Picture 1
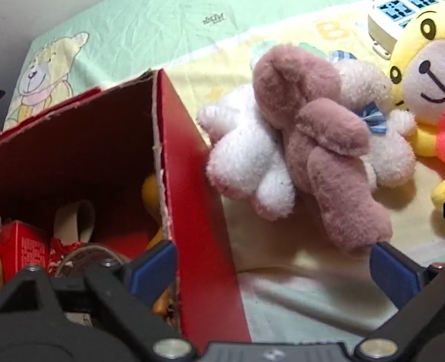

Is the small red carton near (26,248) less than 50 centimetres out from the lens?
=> yes
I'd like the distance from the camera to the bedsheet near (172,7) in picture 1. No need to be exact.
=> 49 centimetres
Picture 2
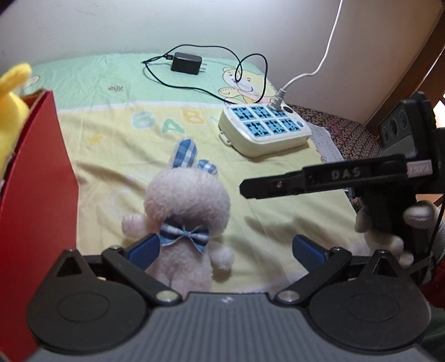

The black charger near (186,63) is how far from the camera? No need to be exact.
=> 39 centimetres
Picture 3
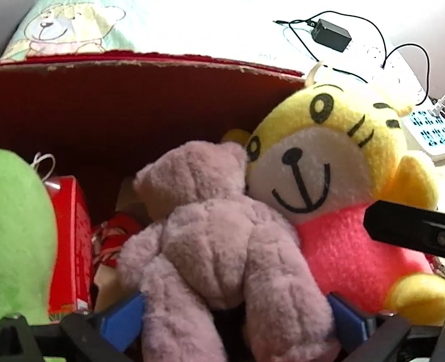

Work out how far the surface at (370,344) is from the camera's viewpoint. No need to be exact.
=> 7 centimetres
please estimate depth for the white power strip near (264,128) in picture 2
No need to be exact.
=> 31 centimetres
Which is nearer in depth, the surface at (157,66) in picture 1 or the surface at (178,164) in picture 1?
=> the surface at (178,164) in picture 1
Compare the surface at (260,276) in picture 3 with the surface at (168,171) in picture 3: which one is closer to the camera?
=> the surface at (260,276) in picture 3
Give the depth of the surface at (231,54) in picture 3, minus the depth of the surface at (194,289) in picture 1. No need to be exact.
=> 25 centimetres
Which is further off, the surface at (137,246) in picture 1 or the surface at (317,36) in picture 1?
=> the surface at (317,36) in picture 1
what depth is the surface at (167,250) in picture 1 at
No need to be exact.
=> 13 centimetres
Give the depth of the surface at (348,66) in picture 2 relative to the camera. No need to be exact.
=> 65 centimetres
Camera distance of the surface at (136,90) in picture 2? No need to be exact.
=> 32 centimetres
